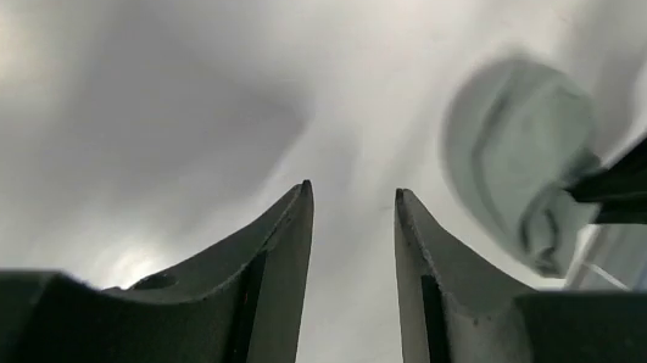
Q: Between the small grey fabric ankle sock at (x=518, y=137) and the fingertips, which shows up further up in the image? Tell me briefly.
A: In the image, the small grey fabric ankle sock at (x=518, y=137) appears further up.
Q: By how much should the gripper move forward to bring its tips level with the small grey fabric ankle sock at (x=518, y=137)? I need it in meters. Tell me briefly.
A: Still 0.085 m.
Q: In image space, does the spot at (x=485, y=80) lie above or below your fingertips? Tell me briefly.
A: The spot at (x=485, y=80) appears above the fingertips in the frame.
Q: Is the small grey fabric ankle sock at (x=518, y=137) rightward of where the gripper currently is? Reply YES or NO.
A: YES.
